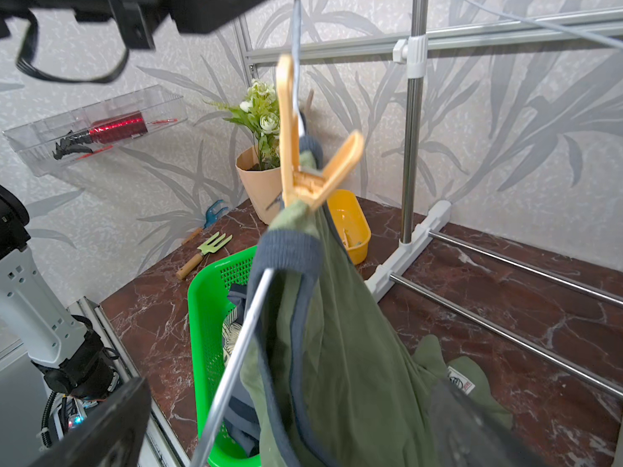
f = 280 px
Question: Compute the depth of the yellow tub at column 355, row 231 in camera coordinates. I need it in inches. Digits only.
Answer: 29.9

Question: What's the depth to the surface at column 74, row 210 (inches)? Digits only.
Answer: 25.8

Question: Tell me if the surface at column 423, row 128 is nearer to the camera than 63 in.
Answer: Yes.

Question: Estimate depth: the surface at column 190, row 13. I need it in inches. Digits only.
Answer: 5.5

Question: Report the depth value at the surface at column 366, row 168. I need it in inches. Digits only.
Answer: 33.6

